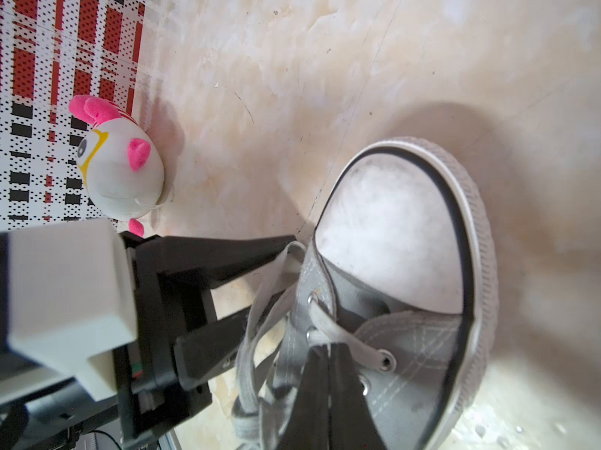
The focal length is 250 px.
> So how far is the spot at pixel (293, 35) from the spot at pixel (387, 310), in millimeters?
I get 199 mm.
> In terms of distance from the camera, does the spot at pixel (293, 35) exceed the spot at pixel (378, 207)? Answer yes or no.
yes
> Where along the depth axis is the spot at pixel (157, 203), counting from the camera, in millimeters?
394 mm or so.
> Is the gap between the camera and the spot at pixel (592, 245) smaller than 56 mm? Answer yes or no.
no
